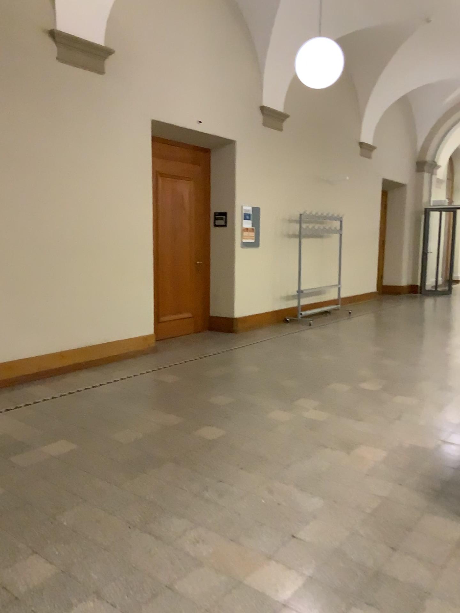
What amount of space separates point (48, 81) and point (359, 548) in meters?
4.63

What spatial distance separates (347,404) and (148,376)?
6.25 ft

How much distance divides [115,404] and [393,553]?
2.47 metres

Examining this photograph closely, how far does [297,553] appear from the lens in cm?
217

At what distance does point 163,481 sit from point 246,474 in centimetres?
47

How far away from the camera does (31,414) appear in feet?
12.5

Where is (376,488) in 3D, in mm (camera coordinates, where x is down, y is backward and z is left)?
(1013, -2727, -789)

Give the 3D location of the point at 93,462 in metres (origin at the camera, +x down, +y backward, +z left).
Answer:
(0.96, -3.01, 0.80)

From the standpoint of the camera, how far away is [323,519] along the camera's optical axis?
242 centimetres

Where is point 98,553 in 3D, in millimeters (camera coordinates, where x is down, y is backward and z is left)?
(1075, -2156, 555)

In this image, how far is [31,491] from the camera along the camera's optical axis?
8.76 ft

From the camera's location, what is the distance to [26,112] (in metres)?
4.63

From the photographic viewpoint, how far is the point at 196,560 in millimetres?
2113

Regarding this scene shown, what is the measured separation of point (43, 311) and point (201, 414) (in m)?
2.04

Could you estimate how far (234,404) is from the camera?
406cm

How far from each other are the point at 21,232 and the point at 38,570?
3361 mm

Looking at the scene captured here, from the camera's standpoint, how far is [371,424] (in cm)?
366

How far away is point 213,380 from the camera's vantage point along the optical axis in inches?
186
